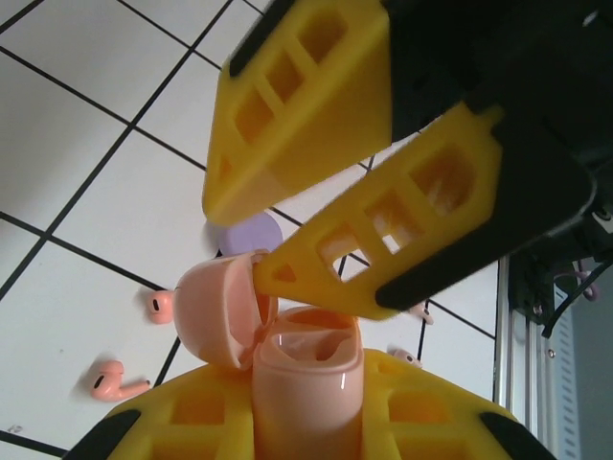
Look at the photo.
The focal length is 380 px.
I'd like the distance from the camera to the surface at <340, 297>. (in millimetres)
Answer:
78 mm, roughly.
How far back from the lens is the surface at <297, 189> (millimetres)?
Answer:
The surface at <297, 189> sits about 105 mm away.
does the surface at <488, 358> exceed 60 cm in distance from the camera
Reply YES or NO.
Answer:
NO
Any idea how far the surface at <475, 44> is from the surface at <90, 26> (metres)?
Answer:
0.309 m or so.
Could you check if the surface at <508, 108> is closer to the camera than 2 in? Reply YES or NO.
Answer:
NO
